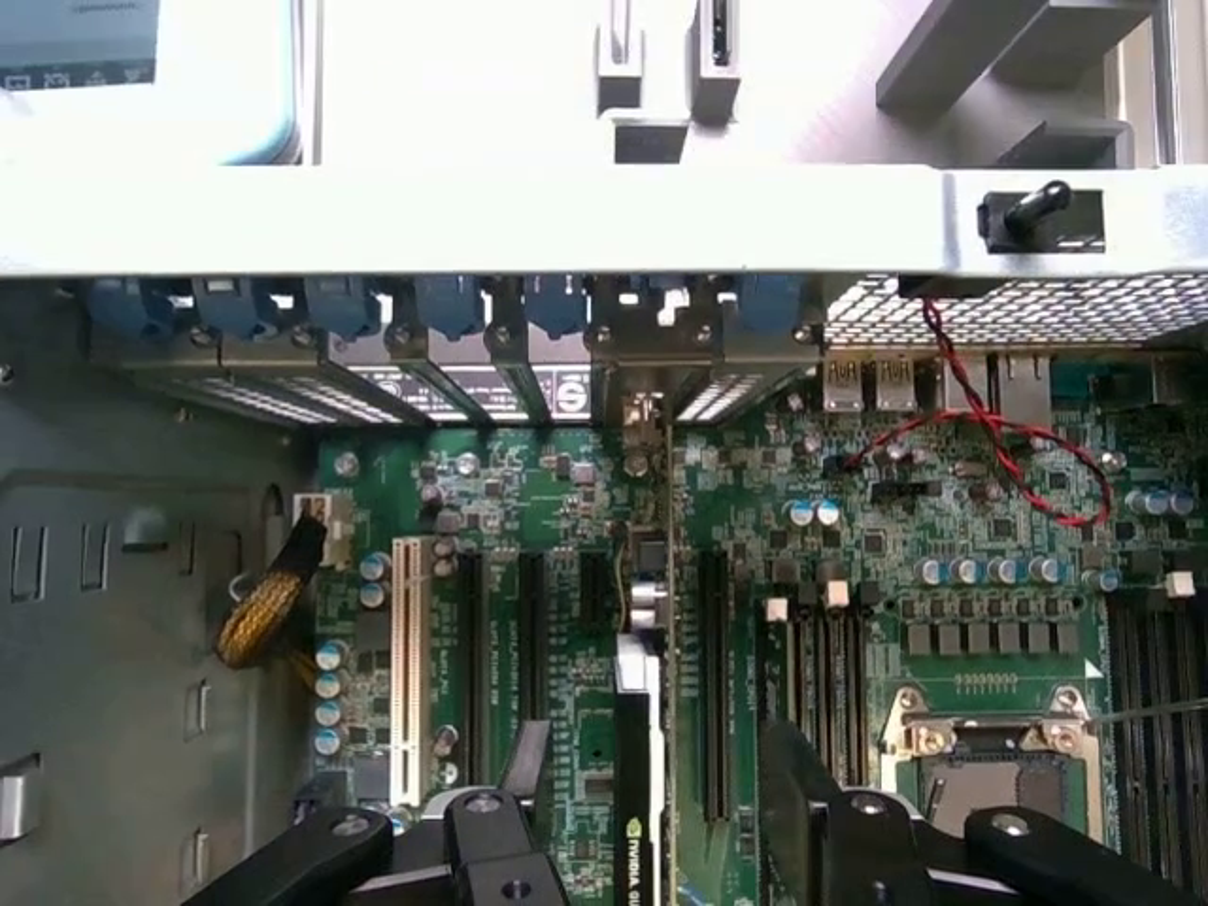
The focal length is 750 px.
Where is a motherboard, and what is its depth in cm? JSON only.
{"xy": [888, 603], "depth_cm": 25.5}
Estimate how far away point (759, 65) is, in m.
0.287
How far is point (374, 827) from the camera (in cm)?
9.1
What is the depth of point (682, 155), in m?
0.284
